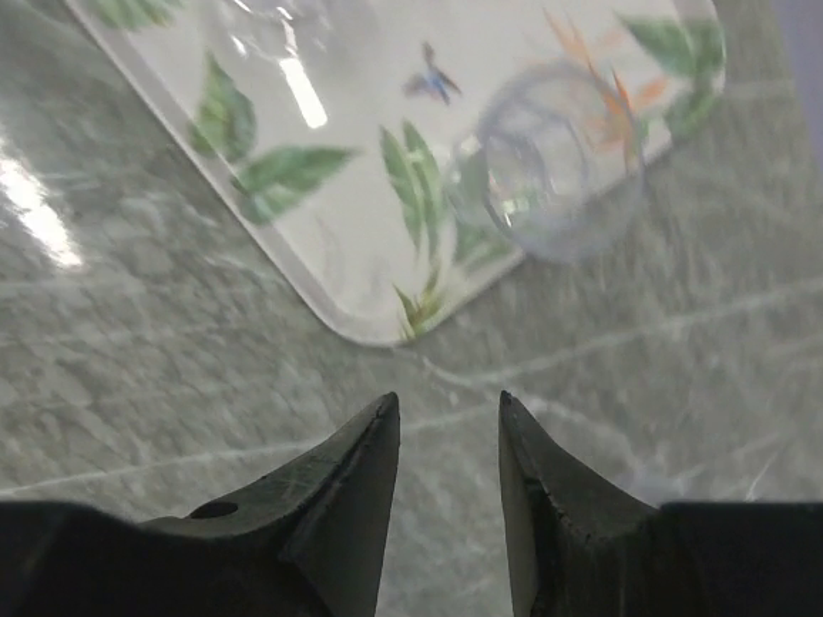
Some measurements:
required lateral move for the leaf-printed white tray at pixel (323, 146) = left
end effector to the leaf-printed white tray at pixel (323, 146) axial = 194 mm
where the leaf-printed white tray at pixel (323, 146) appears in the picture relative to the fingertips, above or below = above
